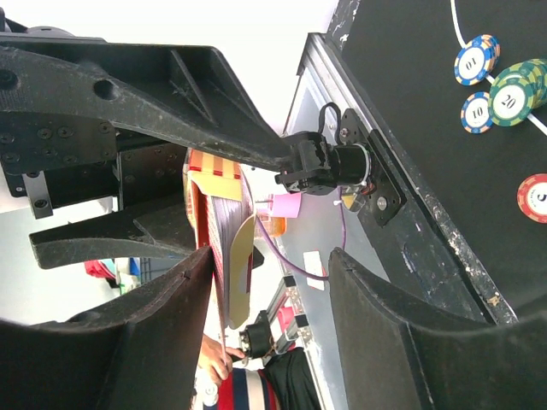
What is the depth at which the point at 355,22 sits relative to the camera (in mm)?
519

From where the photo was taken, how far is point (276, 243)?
100.9 cm

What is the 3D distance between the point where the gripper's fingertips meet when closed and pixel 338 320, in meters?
0.042

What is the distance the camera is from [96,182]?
0.620 feet

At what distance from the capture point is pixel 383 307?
0.260 feet

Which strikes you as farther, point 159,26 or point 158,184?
point 159,26

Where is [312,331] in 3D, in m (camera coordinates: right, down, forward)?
(0.094, 0.301, 0.816)

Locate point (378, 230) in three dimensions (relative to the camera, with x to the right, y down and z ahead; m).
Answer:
(0.161, 0.034, 0.517)

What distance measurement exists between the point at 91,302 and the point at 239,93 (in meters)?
2.759

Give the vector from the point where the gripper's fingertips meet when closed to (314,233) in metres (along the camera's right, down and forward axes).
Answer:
(0.092, 0.036, 0.592)

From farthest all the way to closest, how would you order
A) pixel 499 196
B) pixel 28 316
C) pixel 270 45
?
1. pixel 28 316
2. pixel 270 45
3. pixel 499 196

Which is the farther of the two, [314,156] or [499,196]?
[314,156]

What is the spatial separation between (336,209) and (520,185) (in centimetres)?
35.5

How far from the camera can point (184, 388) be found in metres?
0.099

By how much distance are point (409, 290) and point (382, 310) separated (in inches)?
16.61

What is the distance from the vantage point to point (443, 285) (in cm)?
40.4

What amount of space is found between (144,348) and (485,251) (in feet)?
1.201

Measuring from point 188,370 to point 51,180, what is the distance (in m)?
0.131

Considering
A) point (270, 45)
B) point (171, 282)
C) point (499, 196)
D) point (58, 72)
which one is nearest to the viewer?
point (171, 282)

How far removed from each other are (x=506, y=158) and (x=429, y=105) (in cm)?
11.7

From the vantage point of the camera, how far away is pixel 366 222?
1.790 feet

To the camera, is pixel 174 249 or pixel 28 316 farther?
pixel 28 316

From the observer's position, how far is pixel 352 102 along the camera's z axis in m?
0.552

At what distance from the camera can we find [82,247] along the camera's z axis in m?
0.180

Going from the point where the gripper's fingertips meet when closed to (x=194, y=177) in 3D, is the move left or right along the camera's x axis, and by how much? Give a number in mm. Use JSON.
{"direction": "left", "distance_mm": 28}

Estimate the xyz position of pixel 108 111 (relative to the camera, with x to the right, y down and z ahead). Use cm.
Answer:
(-6.8, -4.0, 13.6)

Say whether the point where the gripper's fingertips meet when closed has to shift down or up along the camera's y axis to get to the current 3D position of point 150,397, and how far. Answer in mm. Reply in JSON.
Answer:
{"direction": "down", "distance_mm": 22}
